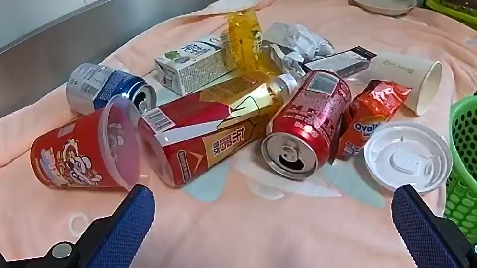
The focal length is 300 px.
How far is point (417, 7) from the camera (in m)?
0.667
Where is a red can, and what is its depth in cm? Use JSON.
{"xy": [309, 119], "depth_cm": 25.7}
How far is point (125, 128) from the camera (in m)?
0.274
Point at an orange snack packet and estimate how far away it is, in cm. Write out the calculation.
Pixel: (372, 111)
Edges: (352, 101), (377, 125)
Size in the image = √((377 − 352)² + (125 − 101)²) = 35 px
True size ≈ 3.2 cm
Depth = focal length × true size ÷ size in the image = 300 × 3.2 ÷ 35 = 27.4 cm
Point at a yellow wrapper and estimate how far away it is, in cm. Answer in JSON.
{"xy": [244, 38], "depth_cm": 37.1}
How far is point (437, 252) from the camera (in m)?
0.071
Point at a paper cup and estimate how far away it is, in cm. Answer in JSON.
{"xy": [413, 78], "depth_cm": 33.5}
